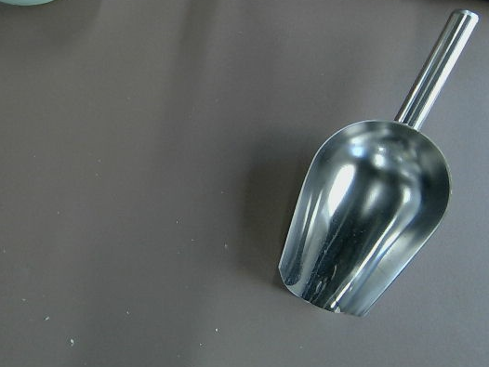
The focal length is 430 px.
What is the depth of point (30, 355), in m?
0.336
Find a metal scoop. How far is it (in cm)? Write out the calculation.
Location: (374, 196)
Opposite edges: (318, 306), (466, 10)
Size in the image = √((466 - 318)² + (306 - 10)²) = 331 px
True size ≈ 23.8 cm
Distance from the camera = focal length × true size / size in the image = 430 × 23.8 / 331 = 30.9 cm
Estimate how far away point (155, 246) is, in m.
0.345
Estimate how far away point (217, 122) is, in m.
0.360
